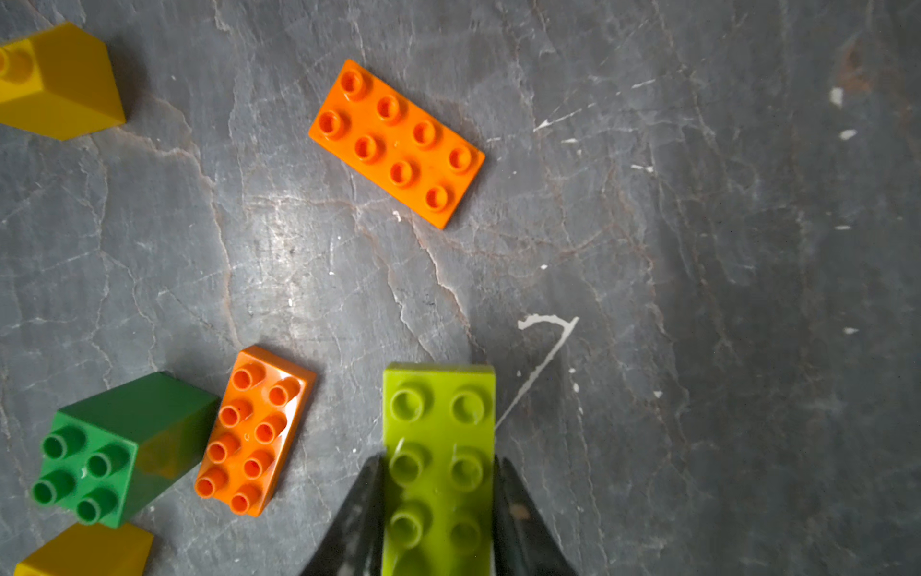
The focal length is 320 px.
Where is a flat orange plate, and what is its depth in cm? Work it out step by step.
Location: (397, 142)
Endpoints: (327, 96), (465, 193)
Apparent size = sqrt((465 - 327)^2 + (193 - 96)^2) = 169 px
Physical size ≈ 6.3 cm
Distance = focal length * physical size / apparent size = 320 * 6.3 / 169 = 11.9 cm
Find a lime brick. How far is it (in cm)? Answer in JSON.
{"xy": [439, 424], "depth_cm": 8.4}
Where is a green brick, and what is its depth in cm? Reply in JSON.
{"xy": [124, 448], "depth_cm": 11.1}
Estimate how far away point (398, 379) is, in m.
0.085
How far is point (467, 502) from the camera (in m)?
0.083
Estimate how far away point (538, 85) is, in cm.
12.8
